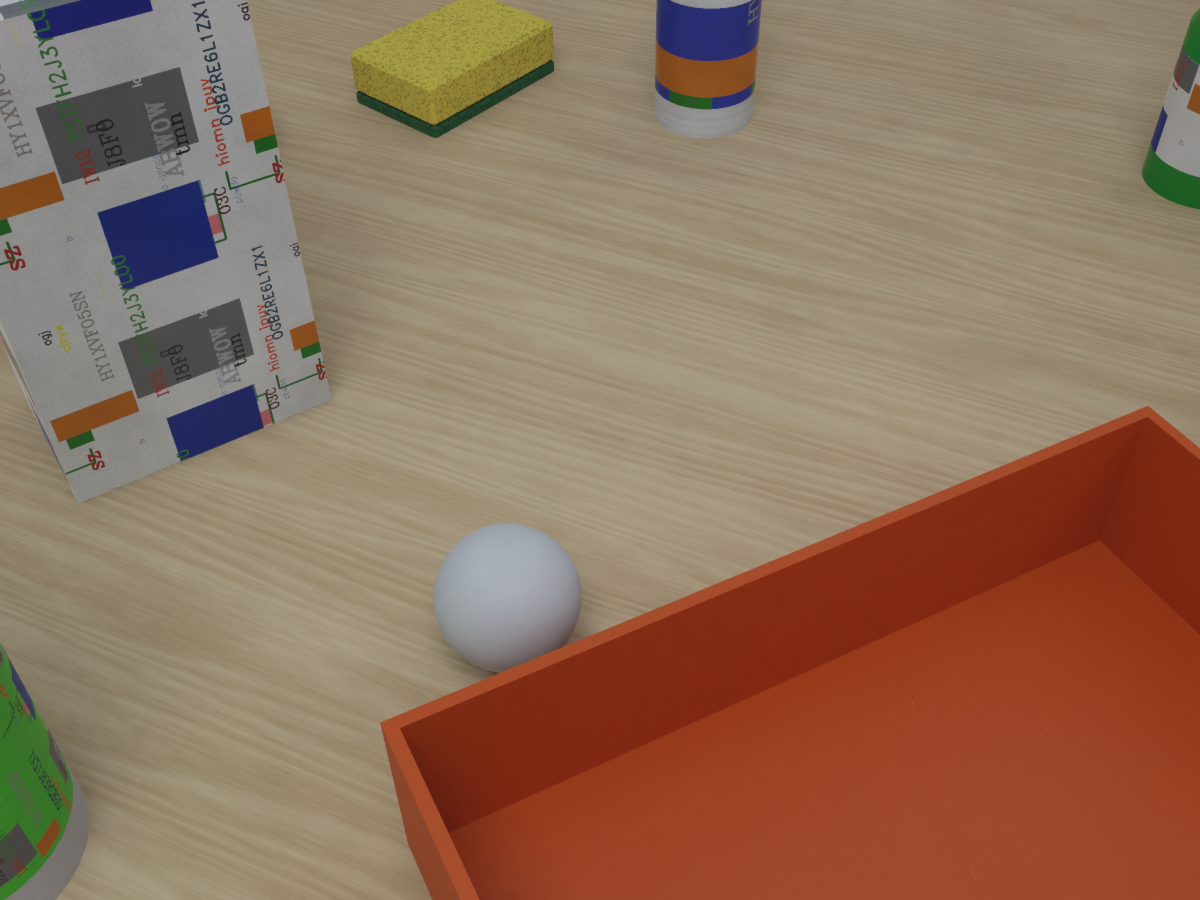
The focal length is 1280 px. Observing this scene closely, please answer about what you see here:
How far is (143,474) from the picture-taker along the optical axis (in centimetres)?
43.9

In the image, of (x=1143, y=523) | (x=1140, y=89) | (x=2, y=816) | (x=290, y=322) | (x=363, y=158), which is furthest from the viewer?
(x=1140, y=89)

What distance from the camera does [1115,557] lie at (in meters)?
0.406

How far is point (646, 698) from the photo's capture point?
0.343m

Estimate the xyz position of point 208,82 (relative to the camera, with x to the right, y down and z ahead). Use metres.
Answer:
(-0.113, -0.106, 0.369)

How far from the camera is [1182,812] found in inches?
13.45

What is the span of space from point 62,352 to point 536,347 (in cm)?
17.0

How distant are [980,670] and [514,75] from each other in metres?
0.380

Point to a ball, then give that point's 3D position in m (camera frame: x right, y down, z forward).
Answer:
(506, 596), at (-0.026, 0.040, 0.352)

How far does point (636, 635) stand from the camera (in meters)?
0.322

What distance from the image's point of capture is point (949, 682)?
14.67 inches

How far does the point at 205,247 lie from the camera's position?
0.401 meters

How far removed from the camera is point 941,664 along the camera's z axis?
0.377m

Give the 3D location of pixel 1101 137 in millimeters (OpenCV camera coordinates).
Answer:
(233, -145, 594)

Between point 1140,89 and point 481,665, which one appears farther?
point 1140,89

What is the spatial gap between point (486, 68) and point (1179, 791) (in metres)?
0.430

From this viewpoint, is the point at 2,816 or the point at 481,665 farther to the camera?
the point at 481,665

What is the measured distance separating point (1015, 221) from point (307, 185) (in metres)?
0.310
